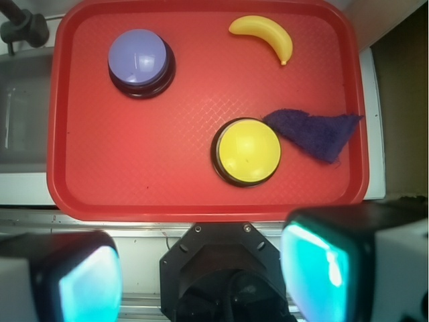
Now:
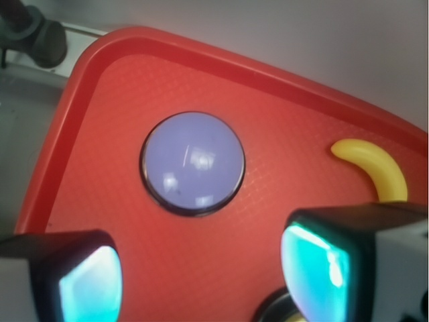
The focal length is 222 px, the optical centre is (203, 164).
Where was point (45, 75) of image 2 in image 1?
[40, 50]
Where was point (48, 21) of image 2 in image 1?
[35, 15]
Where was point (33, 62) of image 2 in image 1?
[30, 45]
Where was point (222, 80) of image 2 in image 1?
[148, 13]
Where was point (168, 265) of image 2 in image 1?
[146, 132]
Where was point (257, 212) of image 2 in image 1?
[192, 85]
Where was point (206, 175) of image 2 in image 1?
[146, 61]
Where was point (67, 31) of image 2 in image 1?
[47, 21]
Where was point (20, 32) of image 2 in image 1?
[19, 25]
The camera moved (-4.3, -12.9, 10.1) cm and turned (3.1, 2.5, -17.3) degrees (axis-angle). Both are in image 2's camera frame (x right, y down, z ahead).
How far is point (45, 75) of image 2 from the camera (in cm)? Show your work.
In image 1: (40, 50)
Lens distortion: too large to triangulate
Depth by eye ≈ 19.3 cm
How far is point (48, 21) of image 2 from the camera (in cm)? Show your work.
In image 1: (35, 15)
Lens distortion: too large to triangulate
Depth by eye ≈ 16.9 cm
